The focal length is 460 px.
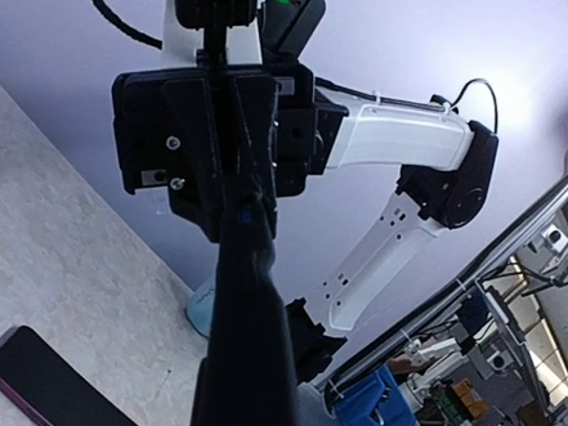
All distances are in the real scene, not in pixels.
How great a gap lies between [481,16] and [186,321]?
73.1 cm

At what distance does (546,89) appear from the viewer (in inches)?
31.31

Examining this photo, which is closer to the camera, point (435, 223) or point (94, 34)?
point (435, 223)

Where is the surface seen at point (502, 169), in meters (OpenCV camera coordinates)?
(0.431, -0.086, 0.825)

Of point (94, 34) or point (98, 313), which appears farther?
point (94, 34)

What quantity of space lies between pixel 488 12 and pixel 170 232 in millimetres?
708

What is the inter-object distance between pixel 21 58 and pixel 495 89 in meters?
0.850

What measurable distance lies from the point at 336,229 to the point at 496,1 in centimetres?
53.3

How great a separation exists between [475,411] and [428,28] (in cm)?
382.9

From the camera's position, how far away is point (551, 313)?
15.007 feet

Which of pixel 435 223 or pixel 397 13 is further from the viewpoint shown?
pixel 397 13

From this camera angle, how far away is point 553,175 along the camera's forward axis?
84.6 cm

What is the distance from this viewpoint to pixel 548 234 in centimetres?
84.3

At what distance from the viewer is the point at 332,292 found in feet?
1.922

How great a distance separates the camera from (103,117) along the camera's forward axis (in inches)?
27.48

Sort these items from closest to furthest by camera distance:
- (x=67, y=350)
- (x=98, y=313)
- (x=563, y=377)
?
1. (x=67, y=350)
2. (x=98, y=313)
3. (x=563, y=377)

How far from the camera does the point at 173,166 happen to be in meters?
0.218

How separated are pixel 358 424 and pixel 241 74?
2.591ft

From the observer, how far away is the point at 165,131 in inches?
8.34

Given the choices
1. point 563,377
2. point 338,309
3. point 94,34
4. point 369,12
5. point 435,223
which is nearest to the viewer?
point 435,223

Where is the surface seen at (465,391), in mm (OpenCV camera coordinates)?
(1703, 1623, 3761)

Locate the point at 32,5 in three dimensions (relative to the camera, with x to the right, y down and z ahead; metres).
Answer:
(-0.412, -0.353, 0.627)

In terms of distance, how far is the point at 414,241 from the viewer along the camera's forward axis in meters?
0.543
